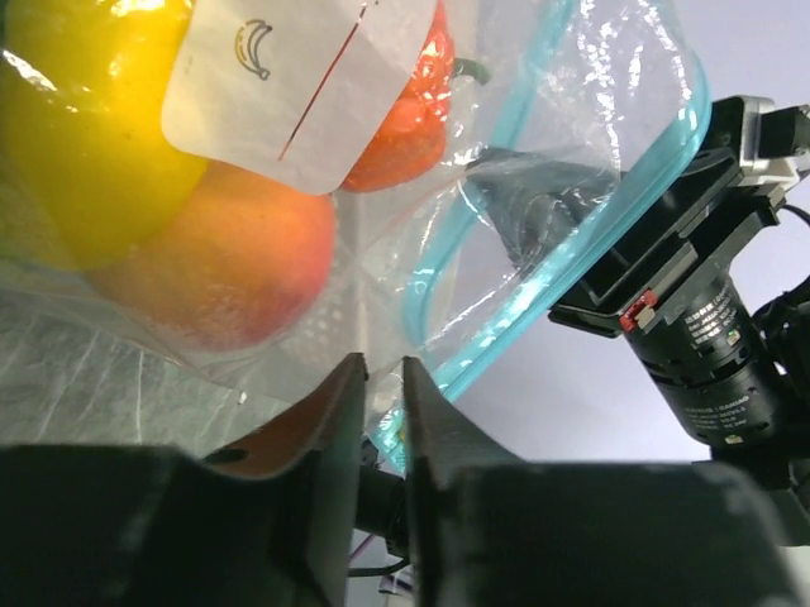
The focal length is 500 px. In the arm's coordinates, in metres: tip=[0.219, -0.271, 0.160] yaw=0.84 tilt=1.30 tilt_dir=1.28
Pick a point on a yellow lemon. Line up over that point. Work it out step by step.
Yellow lemon: pixel (94, 180)
Spot straight below the gripper: (23, 299)
Gap right in the image ≈ -0.046 m (as if seen from straight overhead; perspective puts the point's pixel right of the landing spot)
Gap up in the image ≈ 0.061 m
Image right, in the arm's axes = (cos(yaw), sin(yaw)) = (cos(0.84), sin(0.84)) = (0.667, 0.745)
Image up, in the arm's axes = (-sin(yaw), cos(yaw)) = (-0.745, 0.667)
Move = gap right × image right + gap up × image up = -0.046 × (0.667, 0.745) + 0.061 × (-0.745, 0.667) = (-0.076, 0.006) m
New position = tip + move = (0.219, -0.271) + (-0.076, 0.006) = (0.143, -0.265) m
Length of the move = √((-0.076)² + 0.006²) = 0.076 m
Lined up before moving (within 0.02 m)? 0.076 ≥ 0.02, so no
